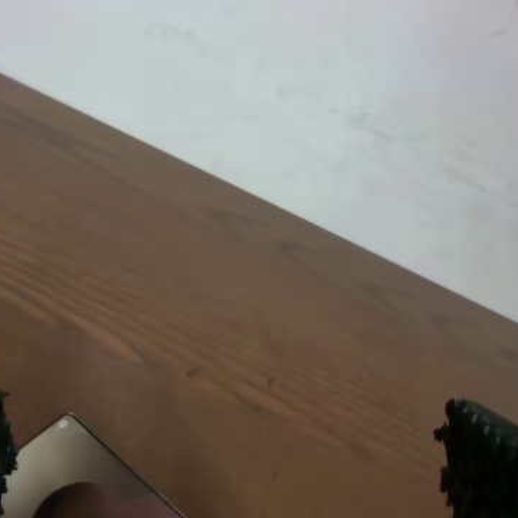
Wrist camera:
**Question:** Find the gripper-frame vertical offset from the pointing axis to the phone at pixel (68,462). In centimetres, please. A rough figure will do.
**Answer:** 12 down

